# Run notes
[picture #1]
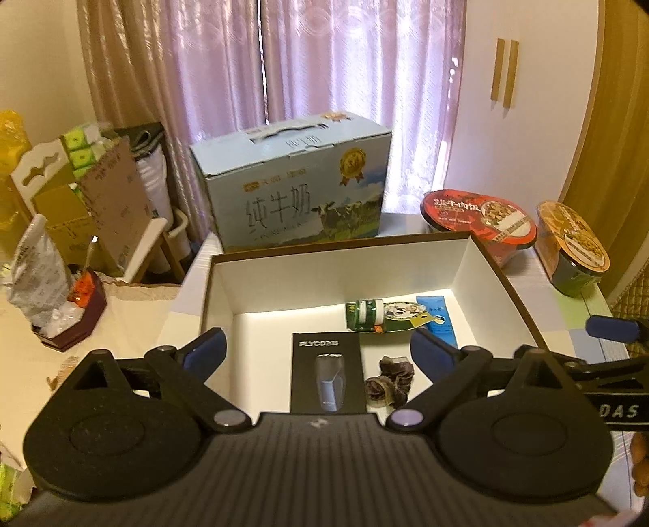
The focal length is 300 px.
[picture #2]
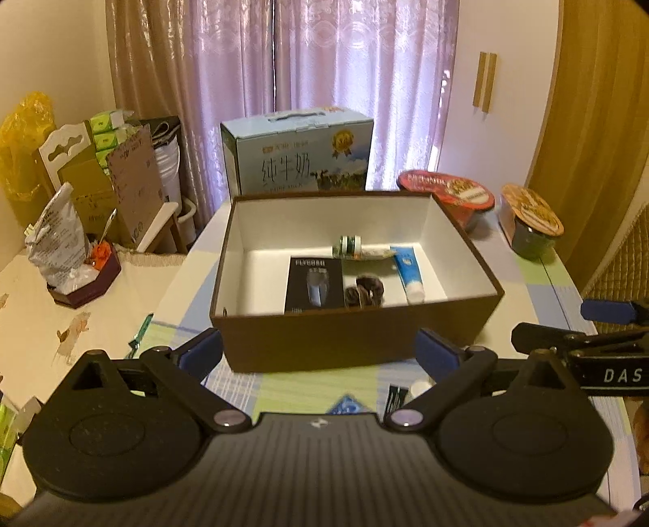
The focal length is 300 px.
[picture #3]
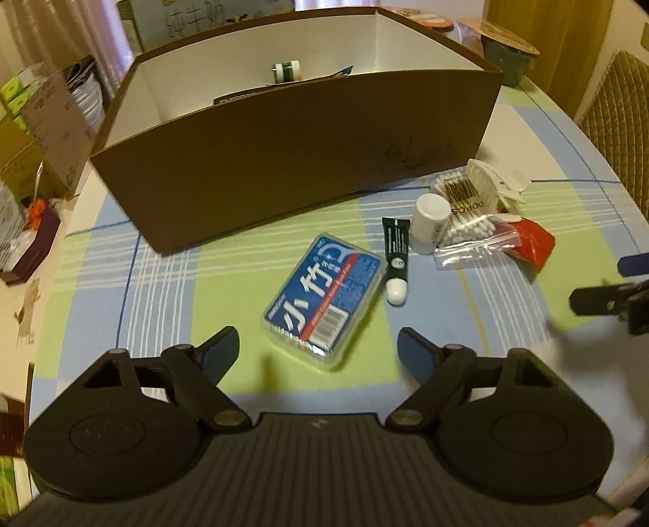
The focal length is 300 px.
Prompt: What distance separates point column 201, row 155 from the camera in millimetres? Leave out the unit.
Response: 183

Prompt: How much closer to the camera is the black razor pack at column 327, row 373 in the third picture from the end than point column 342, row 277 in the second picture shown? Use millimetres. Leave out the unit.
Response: 128

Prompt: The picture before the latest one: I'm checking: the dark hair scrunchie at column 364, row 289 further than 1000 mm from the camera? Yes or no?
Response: No

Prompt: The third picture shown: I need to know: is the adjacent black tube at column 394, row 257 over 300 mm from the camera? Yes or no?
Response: No

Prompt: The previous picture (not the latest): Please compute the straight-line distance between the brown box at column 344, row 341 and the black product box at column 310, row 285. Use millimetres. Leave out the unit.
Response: 112

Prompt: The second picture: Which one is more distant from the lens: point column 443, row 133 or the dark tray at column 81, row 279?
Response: point column 443, row 133

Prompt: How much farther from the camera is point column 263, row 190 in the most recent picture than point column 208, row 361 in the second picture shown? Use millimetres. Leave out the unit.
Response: 113

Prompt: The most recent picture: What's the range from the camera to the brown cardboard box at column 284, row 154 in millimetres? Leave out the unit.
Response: 207

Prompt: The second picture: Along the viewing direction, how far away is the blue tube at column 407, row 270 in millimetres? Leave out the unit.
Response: 487

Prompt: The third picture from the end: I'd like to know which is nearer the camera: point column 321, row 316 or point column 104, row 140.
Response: point column 321, row 316

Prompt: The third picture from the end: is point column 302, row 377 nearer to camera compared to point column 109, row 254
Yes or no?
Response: Yes

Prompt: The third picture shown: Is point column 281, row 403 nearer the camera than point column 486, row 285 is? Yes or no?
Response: Yes

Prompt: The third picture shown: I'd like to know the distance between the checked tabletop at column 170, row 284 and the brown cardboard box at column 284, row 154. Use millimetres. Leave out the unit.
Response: 141

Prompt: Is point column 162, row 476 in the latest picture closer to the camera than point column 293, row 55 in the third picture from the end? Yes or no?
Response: Yes

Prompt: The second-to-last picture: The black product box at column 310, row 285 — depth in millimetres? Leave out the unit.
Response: 418

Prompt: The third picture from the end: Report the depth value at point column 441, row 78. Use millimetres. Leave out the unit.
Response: 1020

